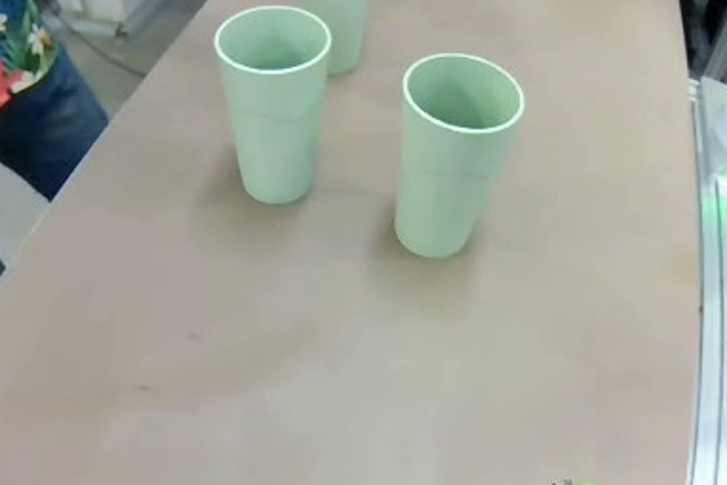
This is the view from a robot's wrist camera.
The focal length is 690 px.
Check whether the mint green cup at <273, 48> measures more than 2 inches from side to side. yes
how far is it the mint green cup at <273, 48> to the pale mint-green cup at <463, 103>
Use a full sentence. The distance separating the mint green cup at <273, 48> and the pale mint-green cup at <463, 103> is roughly 6.4 inches.
What's the grasp width for the pale mint-green cup at <463, 103>? Use a full sentence. For the pale mint-green cup at <463, 103>, the width is 2.9 inches.
